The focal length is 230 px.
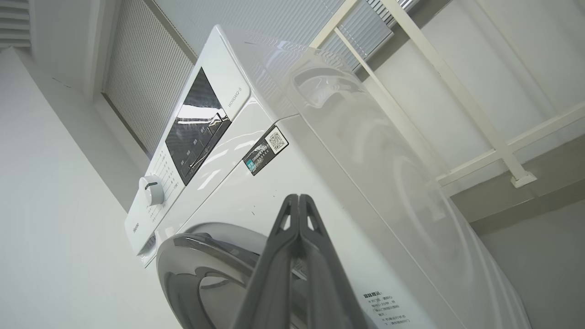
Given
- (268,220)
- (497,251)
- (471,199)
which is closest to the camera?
(268,220)

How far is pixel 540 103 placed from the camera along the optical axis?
0.711 meters

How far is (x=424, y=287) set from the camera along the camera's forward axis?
9.39 inches

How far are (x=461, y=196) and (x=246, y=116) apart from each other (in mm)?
1091

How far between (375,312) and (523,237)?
2.599 ft

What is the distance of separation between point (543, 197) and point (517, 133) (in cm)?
22.9

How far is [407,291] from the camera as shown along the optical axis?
0.212 metres

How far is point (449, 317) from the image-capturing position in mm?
241

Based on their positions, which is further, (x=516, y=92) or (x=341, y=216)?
(x=516, y=92)

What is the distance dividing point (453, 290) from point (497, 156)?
751mm

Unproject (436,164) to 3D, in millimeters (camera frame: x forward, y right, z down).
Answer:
(915, 590, 4)

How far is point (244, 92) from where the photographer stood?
0.243 meters

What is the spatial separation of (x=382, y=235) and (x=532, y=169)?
968mm

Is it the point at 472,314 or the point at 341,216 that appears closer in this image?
the point at 341,216

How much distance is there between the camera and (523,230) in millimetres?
686

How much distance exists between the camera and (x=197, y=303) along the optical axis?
436 mm

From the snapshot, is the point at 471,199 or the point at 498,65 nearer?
the point at 498,65

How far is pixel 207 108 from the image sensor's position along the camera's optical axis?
0.282 meters

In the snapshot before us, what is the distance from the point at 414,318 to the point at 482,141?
0.877 metres

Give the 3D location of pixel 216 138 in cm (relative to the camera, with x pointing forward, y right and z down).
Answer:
(28.2, -9.4, -3.1)

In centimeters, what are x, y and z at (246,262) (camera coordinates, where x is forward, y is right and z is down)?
(26.2, -5.3, 11.6)

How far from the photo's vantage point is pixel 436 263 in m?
0.294

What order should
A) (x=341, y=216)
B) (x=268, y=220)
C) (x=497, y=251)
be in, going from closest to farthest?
(x=341, y=216), (x=268, y=220), (x=497, y=251)
